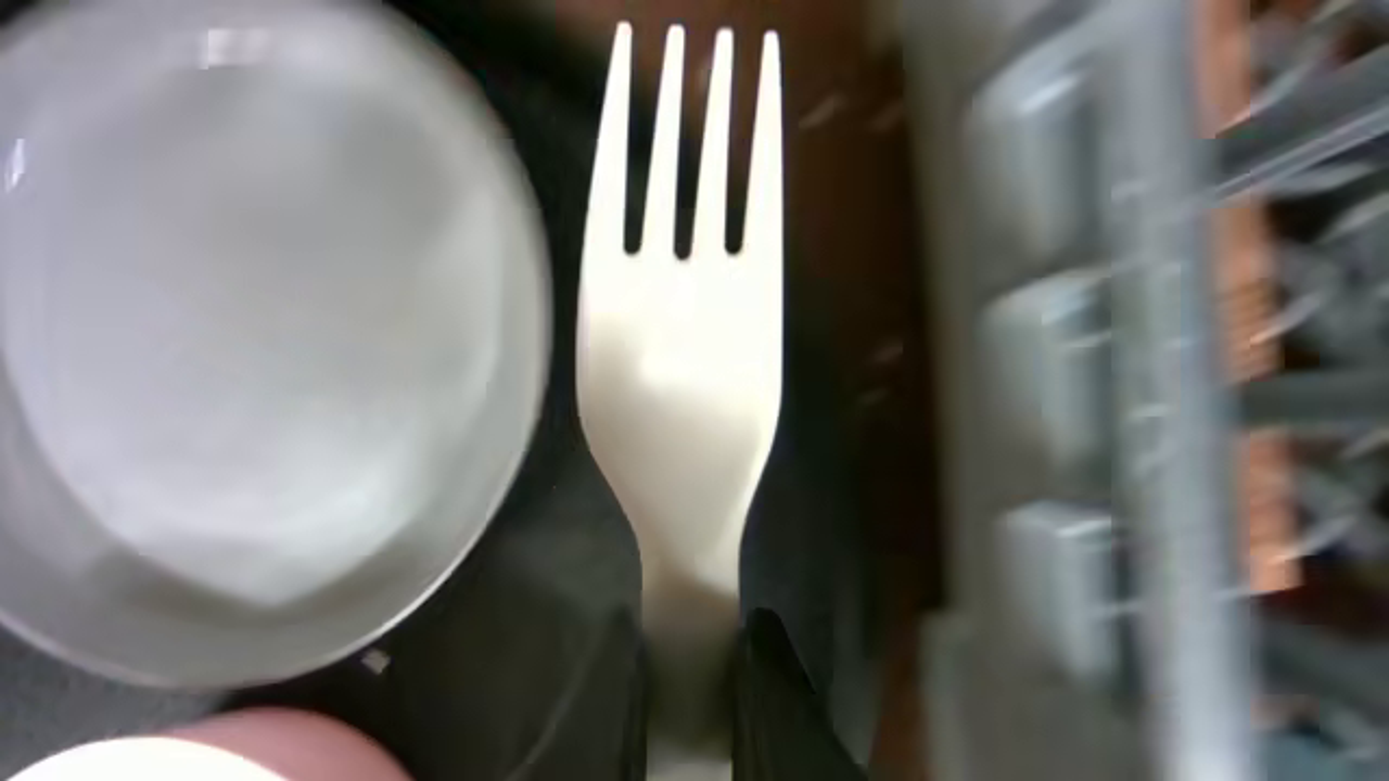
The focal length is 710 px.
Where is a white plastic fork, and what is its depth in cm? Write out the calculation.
Location: (678, 315)
Edge pixels: (578, 400), (780, 400)
Size in pixels = 780 - 578 = 202 px
True size ≈ 3.0 cm
Distance = focal length * true size / size in pixels = 710 * 3.0 / 202 = 10.5 cm
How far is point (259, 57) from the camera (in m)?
0.201
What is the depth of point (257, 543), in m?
0.200
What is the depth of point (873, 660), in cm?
18.5
